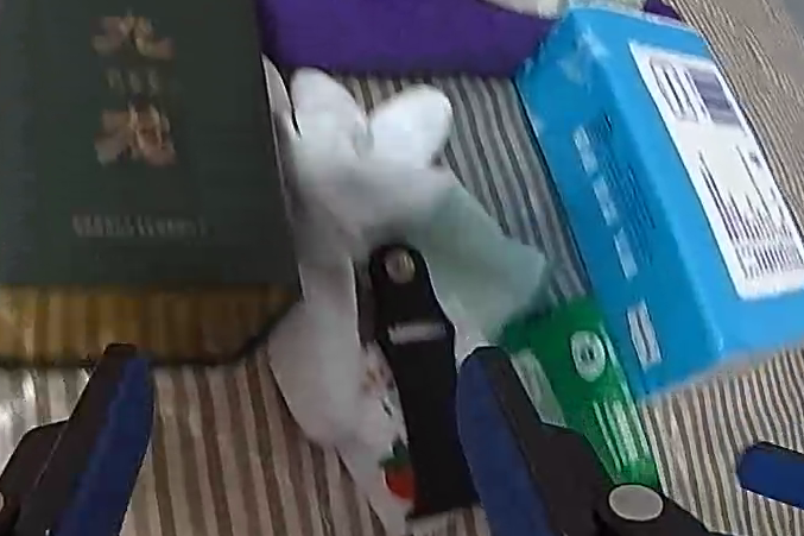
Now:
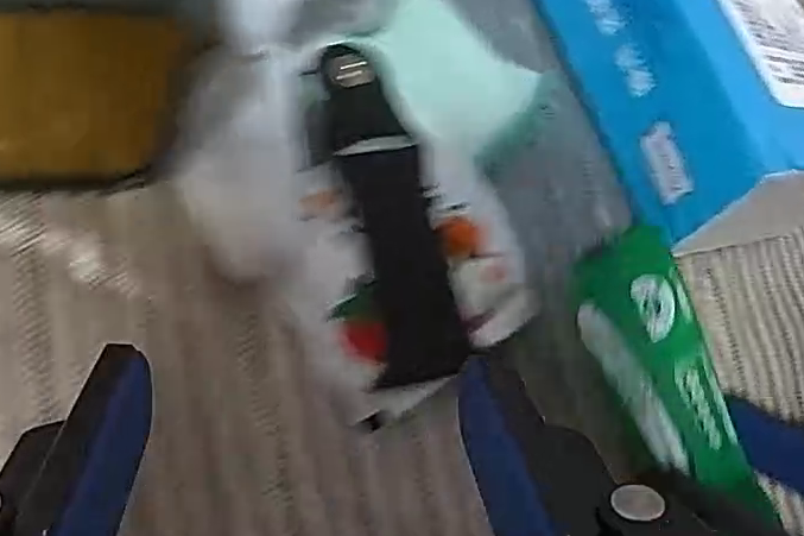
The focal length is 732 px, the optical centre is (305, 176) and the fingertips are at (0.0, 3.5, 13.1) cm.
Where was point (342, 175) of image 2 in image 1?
[388, 355]
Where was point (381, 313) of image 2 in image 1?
[413, 464]
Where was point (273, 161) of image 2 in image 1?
[336, 342]
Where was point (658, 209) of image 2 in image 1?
[636, 369]
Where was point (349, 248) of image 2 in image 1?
[390, 415]
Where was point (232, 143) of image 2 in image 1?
[304, 325]
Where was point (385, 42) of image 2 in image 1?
[425, 240]
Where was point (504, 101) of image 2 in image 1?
[517, 289]
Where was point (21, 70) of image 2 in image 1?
[161, 312]
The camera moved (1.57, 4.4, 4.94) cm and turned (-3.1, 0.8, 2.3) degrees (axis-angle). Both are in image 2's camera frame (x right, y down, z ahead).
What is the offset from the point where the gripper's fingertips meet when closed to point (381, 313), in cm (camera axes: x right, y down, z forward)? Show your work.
In image 1: (413, 464)
Lens distortion: too large to triangulate
Estimated depth ≈ 16.5 cm
Right of the camera = (x − centre x) × depth / focal length = (381 − 305) × 16.5 / 732 = 1.7 cm
Down from the camera = (y − centre y) × depth / focal length = (313 − 176) × 16.5 / 732 = 3.1 cm
Offset = (right, down, depth) − fingertips = (1.7, 3.1, 16.5) − (0.0, 3.5, 13.1) = (1.7, -0.4, 3.4) cm
Is that point where the fingertips would close? no
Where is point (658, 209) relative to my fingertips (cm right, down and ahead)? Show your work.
In image 1: (636, 369)
Lens distortion: too large to triangulate
Estimated depth ≈ 20.2 cm
Right of the camera ≈ 10.6 cm
Down from the camera ≈ 1.0 cm
Offset = (right, down, depth) − fingertips = (10.6, 1.0, 20.2) − (0.0, 3.5, 13.1) = (10.6, -2.5, 7.1) cm
Is that point where the fingertips would close? no
